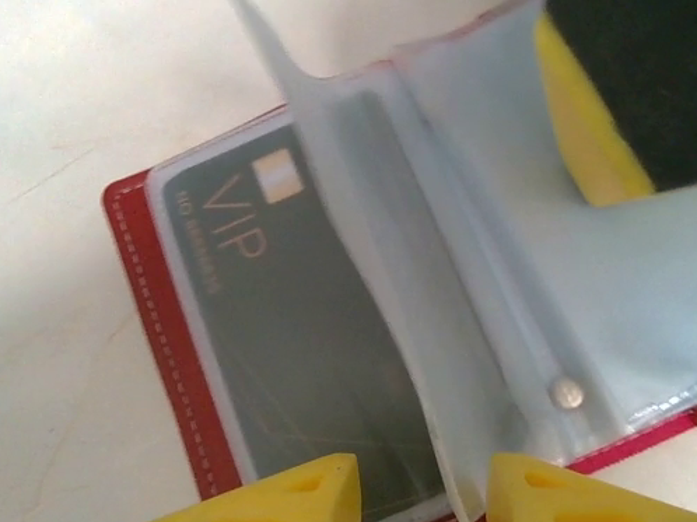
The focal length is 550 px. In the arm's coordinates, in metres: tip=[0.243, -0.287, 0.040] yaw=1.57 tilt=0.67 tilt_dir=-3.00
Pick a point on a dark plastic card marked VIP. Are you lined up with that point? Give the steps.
Dark plastic card marked VIP: at (294, 333)
Going straight down, the gripper lands at: (434, 464)
Gap right in the image ≈ -0.032 m
Gap up in the image ≈ 0.029 m
Image right, in the arm's axes = (cos(yaw), sin(yaw)) = (cos(1.57), sin(1.57)) = (0.001, 1.000)
Image up, in the arm's axes = (-sin(yaw), cos(yaw)) = (-1.000, 0.001)
Move = gap right × image right + gap up × image up = -0.032 × (0.001, 1.000) + 0.029 × (-1.000, 0.001) = (-0.029, -0.032) m
Goal = tip + move = (0.243, -0.287) + (-0.029, -0.032) = (0.214, -0.319) m
Length of the move = √((-0.029)² + (-0.032)²) = 0.043 m
Lined up (within 0.02 m)? 0.043 ≥ 0.02, so no
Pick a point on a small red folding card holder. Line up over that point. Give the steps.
Small red folding card holder: at (427, 291)
Going straight down, the gripper lands at: (434, 464)
Gap right in the image ≈ -0.001 m
Gap up in the image ≈ 0.037 m
Image right, in the arm's axes = (cos(yaw), sin(yaw)) = (cos(1.57), sin(1.57)) = (0.001, 1.000)
Image up, in the arm's axes = (-sin(yaw), cos(yaw)) = (-1.000, 0.001)
Move = gap right × image right + gap up × image up = -0.001 × (0.001, 1.000) + 0.037 × (-1.000, 0.001) = (-0.037, -0.001) m
Goal = tip + move = (0.243, -0.287) + (-0.037, -0.001) = (0.206, -0.288) m
Length of the move = √((-0.037)² + (-0.001)²) = 0.037 m
Lined up to begin with (within 0.02 m)? 0.037 ≥ 0.02, so no
